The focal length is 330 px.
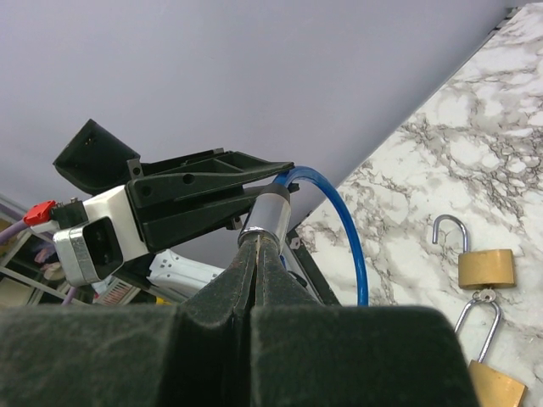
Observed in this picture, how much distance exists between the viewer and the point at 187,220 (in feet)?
0.855

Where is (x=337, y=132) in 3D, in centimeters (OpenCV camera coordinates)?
(15.0, -17.1, 78.5)

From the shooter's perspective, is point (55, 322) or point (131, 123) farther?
point (131, 123)

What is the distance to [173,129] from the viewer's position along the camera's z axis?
26.81 inches

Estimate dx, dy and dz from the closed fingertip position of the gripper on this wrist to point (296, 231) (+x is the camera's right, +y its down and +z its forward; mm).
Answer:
(61, 45, 664)

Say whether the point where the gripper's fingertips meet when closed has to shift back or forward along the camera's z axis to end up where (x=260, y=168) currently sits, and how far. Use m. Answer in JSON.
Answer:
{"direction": "forward", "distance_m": 0.112}

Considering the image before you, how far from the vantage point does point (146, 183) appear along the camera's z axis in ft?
0.816

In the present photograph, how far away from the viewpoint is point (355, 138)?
31.70 inches

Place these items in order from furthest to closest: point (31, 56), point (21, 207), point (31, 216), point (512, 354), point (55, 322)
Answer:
point (21, 207) > point (31, 56) > point (512, 354) > point (31, 216) > point (55, 322)

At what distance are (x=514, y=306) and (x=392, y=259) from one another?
0.193 metres

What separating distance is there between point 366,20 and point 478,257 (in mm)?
524

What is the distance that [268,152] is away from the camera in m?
0.759

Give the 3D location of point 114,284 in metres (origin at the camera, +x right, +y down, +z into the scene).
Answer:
(-1.127, 0.559, 2.336)

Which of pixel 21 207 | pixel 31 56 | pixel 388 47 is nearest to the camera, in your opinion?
pixel 31 56

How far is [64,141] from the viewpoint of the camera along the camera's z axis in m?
0.633

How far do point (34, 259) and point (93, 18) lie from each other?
2.193 meters

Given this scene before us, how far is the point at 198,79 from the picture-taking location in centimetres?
65.2

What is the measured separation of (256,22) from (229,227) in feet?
1.606

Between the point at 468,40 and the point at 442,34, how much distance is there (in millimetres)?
78

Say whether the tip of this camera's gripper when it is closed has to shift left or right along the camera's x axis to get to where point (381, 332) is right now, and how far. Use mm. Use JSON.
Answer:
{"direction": "right", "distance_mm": 17}

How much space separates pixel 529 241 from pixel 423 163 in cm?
25.1

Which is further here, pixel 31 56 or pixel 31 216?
pixel 31 56

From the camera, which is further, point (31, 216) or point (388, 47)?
point (388, 47)

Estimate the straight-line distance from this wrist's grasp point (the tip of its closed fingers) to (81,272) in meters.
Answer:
0.149

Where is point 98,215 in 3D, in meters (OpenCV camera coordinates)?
(-0.132, 0.008, 0.251)

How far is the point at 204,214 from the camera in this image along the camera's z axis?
26.1cm

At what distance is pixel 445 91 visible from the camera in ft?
2.377
